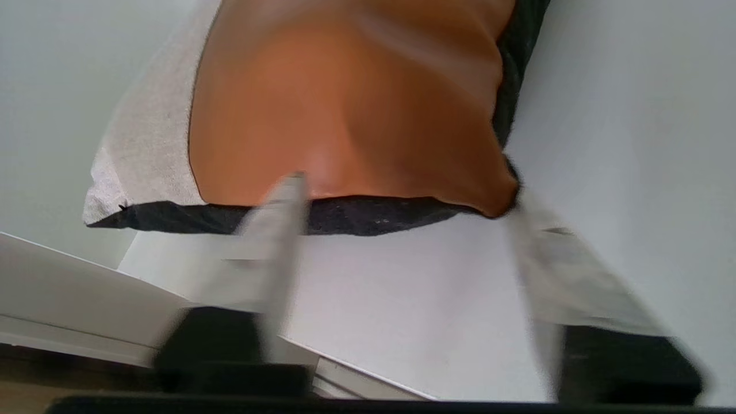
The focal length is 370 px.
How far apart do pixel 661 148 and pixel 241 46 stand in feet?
0.647

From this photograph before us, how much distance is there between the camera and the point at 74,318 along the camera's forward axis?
475mm

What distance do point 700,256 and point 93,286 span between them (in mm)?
602

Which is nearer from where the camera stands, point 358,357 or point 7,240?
point 358,357

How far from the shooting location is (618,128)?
17.1 cm

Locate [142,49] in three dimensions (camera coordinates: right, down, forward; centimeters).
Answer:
(-32.3, -22.4, 51.6)

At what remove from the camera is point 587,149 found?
0.175 meters

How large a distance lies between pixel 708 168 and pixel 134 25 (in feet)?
2.078

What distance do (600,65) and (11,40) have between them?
58.8 cm

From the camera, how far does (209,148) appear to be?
0.688 ft

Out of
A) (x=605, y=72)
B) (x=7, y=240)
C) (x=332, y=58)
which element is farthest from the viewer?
(x=7, y=240)

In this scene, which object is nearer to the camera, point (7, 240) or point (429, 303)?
point (429, 303)

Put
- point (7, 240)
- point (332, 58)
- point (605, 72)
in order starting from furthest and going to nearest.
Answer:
point (7, 240) > point (605, 72) > point (332, 58)

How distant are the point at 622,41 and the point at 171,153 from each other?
10.76 inches

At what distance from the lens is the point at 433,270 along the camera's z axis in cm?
19.3

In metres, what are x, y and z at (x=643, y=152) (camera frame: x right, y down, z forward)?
(0.117, -0.024, 0.160)

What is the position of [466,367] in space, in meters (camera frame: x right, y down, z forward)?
(0.041, 0.070, 0.162)

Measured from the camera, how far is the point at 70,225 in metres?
0.461

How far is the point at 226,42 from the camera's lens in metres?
0.201

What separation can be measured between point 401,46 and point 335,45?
25 millimetres

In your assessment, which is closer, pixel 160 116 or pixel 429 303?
pixel 429 303

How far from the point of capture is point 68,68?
1.499 ft

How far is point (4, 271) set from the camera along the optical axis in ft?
1.383
